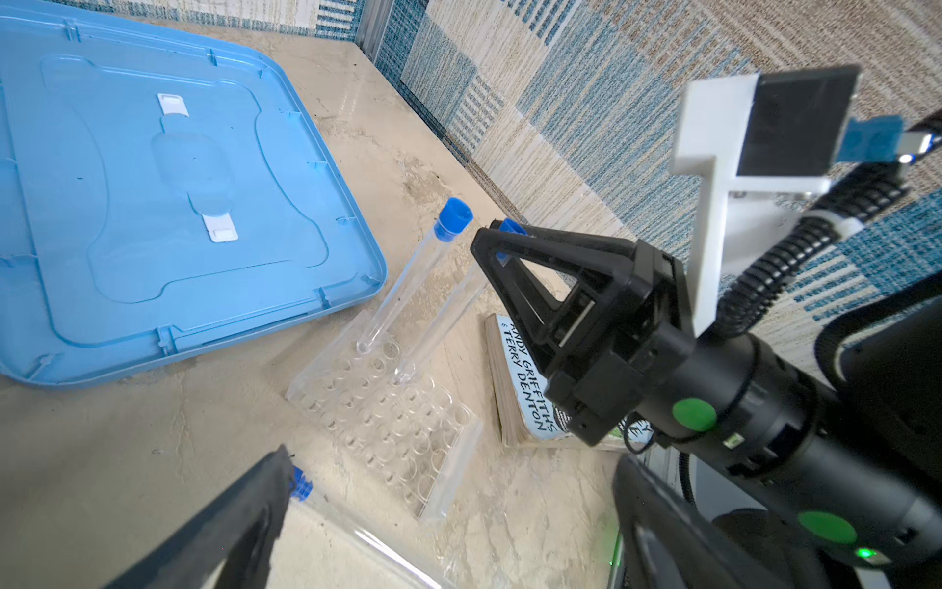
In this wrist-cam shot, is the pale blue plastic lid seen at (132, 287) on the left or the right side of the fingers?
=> Left
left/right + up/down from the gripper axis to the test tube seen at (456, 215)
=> Right by 4 mm, then up by 39 mm
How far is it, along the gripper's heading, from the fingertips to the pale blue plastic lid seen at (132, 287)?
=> 139 mm
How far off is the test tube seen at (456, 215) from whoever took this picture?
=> 177 mm
